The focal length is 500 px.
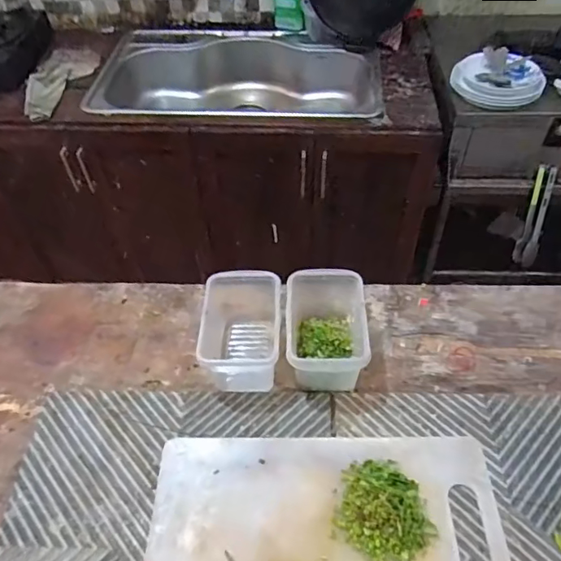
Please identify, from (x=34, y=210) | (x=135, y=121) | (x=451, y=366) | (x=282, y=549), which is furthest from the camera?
(x=34, y=210)

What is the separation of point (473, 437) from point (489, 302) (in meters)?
0.237

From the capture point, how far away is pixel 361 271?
1.550 meters

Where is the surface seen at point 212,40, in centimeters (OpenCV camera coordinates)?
(-22.1, -78.3, 163.8)

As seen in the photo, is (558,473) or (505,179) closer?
(558,473)

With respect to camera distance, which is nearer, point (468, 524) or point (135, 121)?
point (468, 524)

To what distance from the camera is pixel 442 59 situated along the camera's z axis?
147.7 centimetres

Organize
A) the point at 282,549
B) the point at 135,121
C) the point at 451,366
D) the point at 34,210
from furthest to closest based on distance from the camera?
1. the point at 34,210
2. the point at 135,121
3. the point at 451,366
4. the point at 282,549

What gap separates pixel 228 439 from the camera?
64.0cm

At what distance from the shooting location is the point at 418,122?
1.289 metres

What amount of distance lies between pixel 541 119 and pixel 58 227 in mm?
1419

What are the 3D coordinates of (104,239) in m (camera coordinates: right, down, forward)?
(-0.572, -0.133, 1.632)

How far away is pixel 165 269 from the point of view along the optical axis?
167.2cm

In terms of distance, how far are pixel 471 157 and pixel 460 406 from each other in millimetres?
900

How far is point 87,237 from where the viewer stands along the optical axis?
1.620 meters

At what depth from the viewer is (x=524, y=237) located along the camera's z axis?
139.0cm

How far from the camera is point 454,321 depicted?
0.767 meters

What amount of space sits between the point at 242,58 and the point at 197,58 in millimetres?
147

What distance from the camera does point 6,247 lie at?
5.784 ft

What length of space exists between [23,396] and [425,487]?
0.558 m

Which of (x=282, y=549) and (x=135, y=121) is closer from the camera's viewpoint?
(x=282, y=549)

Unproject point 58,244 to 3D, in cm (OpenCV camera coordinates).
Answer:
(-72.2, -11.7, 163.2)

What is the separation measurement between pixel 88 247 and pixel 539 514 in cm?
145.9
